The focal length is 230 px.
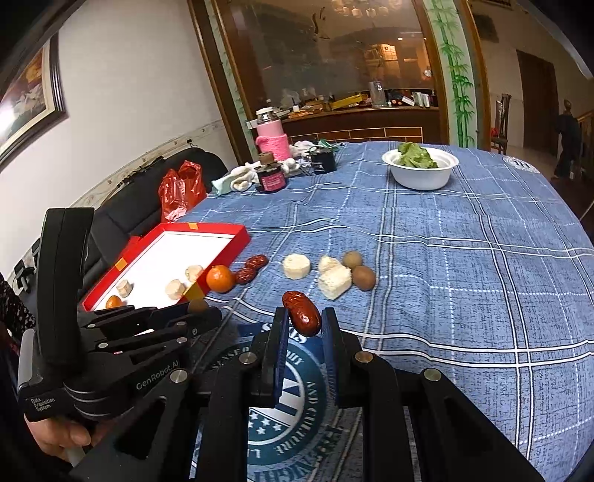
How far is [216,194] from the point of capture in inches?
22.16

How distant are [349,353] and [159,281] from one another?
343mm

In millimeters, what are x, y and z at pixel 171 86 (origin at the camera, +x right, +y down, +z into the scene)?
(-1002, -1288, 1163)

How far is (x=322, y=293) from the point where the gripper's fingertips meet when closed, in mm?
106

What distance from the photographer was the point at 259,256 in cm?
29.4

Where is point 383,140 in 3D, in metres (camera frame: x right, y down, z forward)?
(0.430, -0.615, 1.060)

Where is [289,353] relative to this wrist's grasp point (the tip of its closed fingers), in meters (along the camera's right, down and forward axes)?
(-0.014, 0.051, 0.062)

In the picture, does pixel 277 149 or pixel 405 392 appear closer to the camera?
pixel 405 392

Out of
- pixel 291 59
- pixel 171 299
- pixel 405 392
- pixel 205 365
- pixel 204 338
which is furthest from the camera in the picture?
pixel 291 59

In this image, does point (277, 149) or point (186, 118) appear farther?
point (186, 118)

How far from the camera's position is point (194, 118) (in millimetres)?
1445

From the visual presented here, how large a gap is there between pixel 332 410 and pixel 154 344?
0.437 feet

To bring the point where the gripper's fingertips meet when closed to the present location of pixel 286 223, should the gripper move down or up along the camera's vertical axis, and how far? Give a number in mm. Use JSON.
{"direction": "up", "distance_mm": 88}

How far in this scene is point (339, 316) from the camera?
0.211 metres

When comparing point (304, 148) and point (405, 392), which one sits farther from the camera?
point (304, 148)

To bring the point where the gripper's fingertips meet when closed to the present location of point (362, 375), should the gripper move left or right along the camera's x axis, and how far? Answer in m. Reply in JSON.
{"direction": "right", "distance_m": 0.020}

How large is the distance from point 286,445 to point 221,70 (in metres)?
2.023

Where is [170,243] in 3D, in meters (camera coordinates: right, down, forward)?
(-0.270, -0.023, 0.411)

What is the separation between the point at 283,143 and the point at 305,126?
0.784 metres

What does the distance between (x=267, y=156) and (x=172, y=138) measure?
4.672ft

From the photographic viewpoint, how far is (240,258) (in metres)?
0.326

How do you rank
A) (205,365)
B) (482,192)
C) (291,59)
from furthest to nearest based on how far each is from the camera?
(291,59) > (482,192) > (205,365)

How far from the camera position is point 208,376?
7.0 cm

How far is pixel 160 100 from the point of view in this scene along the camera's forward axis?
44.97 inches

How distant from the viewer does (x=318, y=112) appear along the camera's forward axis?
116.5 cm

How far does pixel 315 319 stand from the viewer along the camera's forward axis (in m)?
0.116

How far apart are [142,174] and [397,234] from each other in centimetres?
150.7
